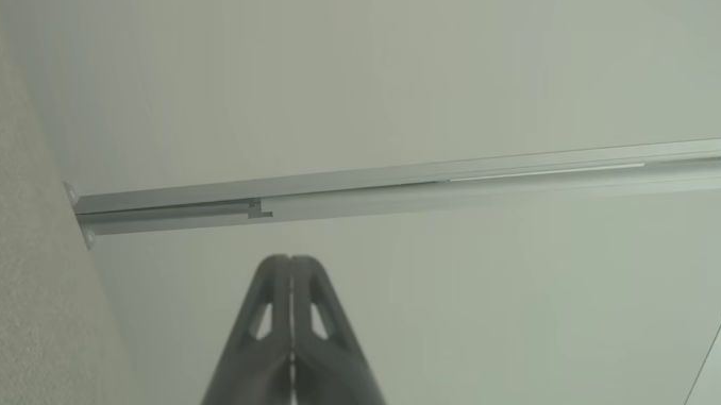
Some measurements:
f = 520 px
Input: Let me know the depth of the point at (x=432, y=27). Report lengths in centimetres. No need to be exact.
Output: Around 65 cm.
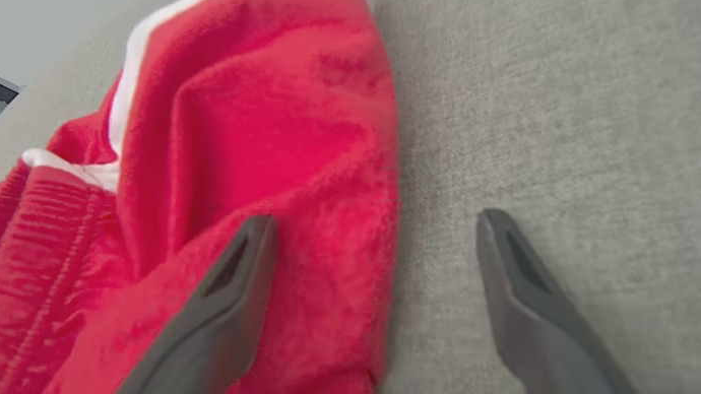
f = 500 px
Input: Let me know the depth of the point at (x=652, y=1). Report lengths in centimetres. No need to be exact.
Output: Around 8 cm.
